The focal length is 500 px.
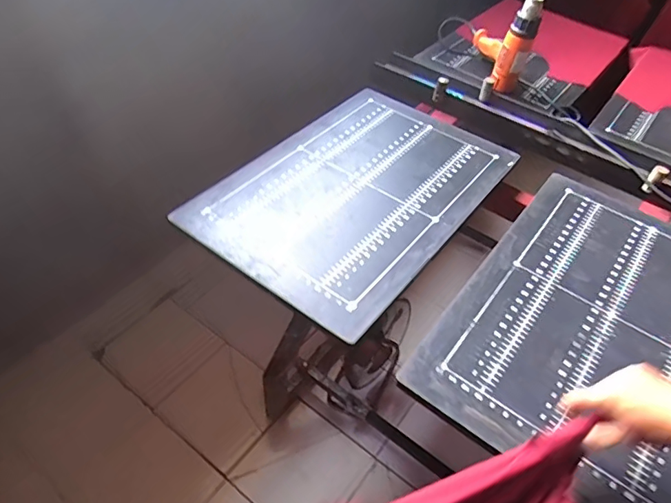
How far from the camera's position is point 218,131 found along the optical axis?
194.3 cm

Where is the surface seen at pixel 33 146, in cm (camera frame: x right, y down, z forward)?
(-96.7, -33.6, 158.8)

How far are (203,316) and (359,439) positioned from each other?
2.323ft

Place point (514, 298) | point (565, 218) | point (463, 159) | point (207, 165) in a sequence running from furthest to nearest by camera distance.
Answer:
point (207, 165)
point (463, 159)
point (565, 218)
point (514, 298)

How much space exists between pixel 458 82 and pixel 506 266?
1.912ft

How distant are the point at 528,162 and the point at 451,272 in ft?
2.906

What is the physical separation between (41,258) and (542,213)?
1.511 meters

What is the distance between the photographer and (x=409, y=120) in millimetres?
1148

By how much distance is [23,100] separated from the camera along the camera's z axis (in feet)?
5.121

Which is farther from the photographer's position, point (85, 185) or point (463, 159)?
point (85, 185)

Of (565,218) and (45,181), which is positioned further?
(45,181)

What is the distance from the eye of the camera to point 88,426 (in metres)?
1.622

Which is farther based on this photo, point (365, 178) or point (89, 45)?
point (89, 45)

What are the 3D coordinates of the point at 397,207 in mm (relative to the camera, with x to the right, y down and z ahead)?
(117, -82, 932)

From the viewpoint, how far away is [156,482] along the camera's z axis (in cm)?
170.0

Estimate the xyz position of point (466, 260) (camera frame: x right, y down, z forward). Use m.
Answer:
(0.534, 0.038, 2.020)

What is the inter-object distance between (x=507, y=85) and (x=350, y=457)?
113.7 centimetres

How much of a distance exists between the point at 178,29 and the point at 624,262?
163.6 cm

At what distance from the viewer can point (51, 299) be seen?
162.2cm

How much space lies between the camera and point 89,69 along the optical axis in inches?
66.61

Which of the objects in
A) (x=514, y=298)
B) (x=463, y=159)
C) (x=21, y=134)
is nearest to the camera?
(x=514, y=298)

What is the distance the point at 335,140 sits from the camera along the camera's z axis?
1072 mm

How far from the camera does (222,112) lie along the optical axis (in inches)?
76.35
